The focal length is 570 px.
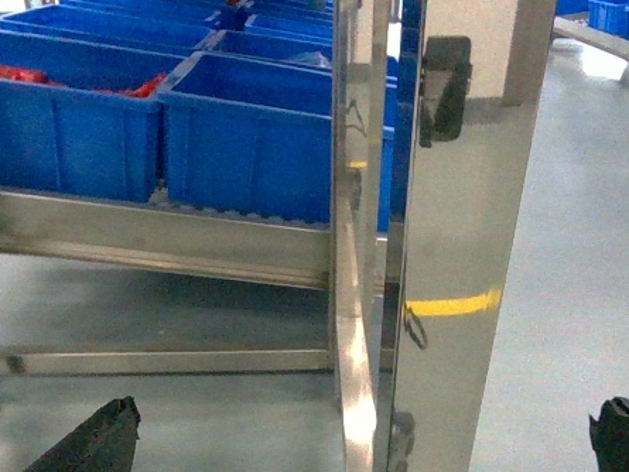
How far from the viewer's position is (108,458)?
8.7cm

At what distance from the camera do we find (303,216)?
928mm

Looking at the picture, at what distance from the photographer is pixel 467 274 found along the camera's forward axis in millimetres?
212

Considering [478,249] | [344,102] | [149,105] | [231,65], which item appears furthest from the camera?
[231,65]

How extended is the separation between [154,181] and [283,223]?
21.6 cm

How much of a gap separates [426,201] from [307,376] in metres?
0.813

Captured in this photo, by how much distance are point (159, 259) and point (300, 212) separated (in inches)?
9.34

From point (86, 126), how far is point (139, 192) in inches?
4.77

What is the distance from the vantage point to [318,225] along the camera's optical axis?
909 mm

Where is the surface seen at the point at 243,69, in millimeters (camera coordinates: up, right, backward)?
(326, -140, -1143)

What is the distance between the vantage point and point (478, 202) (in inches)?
7.87

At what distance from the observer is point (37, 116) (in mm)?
827

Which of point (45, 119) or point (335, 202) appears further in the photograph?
point (45, 119)

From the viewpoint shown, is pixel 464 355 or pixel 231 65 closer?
pixel 464 355

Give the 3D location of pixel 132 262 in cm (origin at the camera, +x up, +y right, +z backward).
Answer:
(-4.2, -29.1, -89.4)

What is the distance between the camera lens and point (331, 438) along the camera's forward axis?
33.10 inches

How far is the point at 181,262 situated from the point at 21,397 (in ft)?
1.187

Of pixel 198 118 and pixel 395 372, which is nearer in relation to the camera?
pixel 395 372

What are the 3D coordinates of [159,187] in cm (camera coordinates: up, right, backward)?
(7.8, -25.2, -91.9)

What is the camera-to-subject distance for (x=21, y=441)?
831 millimetres

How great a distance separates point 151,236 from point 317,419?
38.7cm

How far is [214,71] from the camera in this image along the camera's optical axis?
3.705 feet

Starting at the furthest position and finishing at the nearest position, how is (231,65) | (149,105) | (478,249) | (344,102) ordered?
(231,65)
(149,105)
(344,102)
(478,249)
